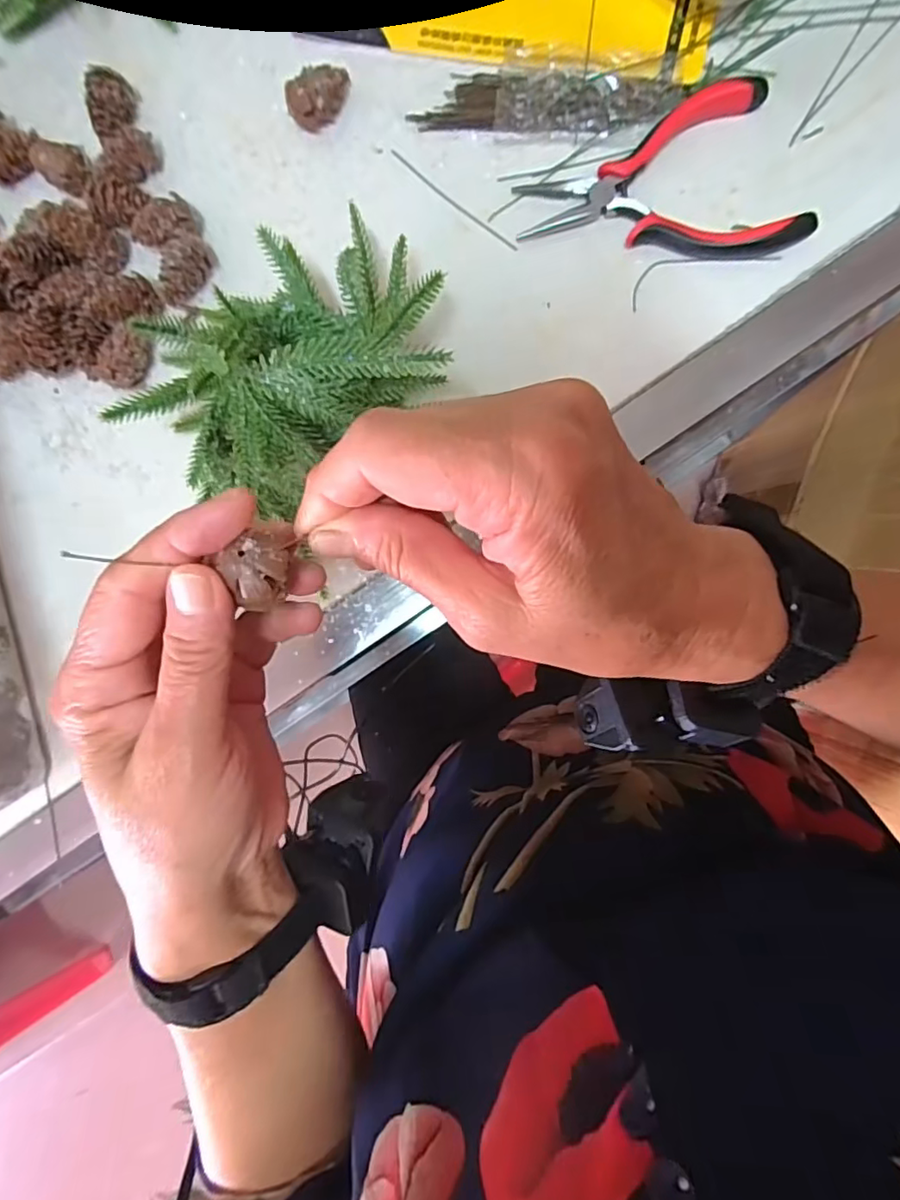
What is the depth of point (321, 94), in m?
0.292
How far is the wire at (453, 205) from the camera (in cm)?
30.0
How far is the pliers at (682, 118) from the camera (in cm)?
28.6
